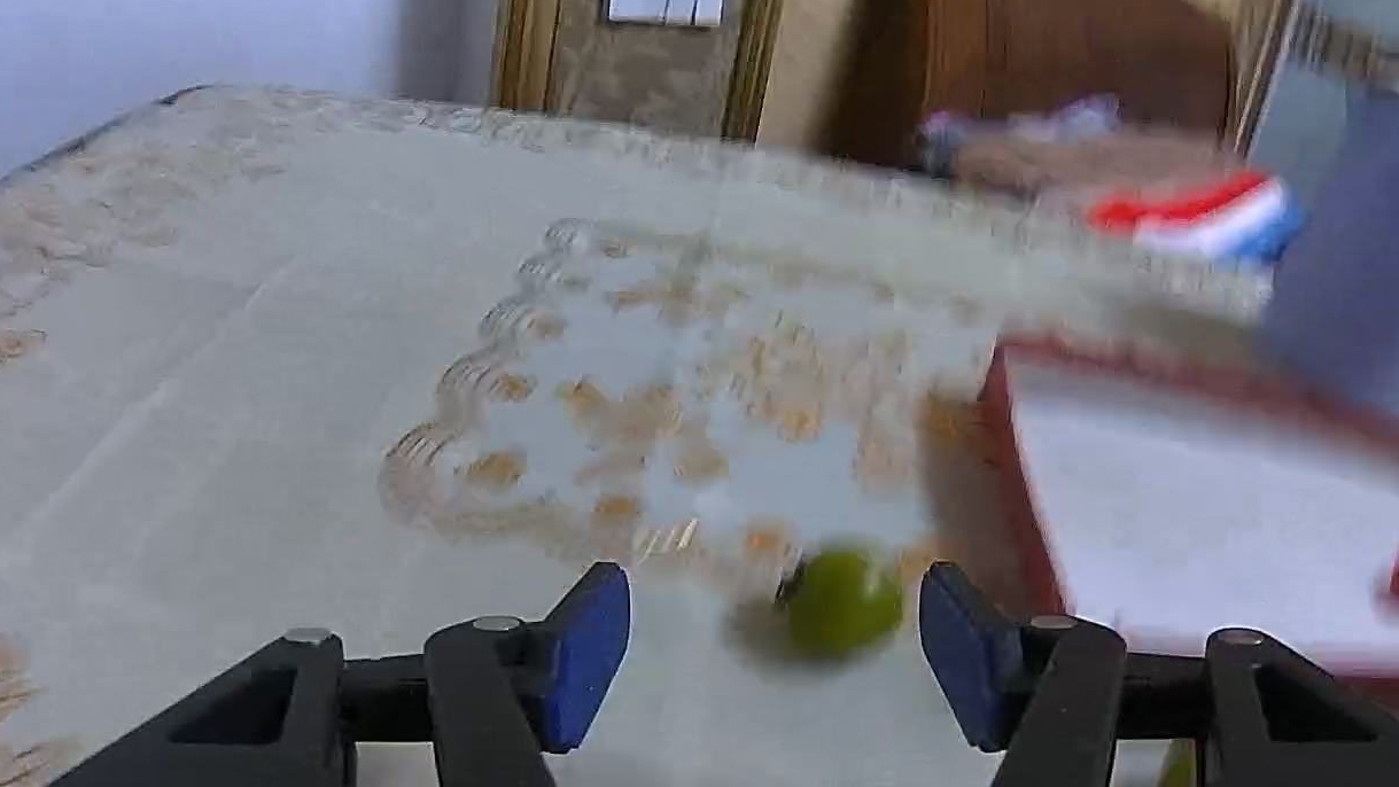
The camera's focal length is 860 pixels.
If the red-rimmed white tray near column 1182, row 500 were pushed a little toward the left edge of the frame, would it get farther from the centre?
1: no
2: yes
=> 1
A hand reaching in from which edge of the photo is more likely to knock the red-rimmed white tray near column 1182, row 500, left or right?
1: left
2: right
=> 2
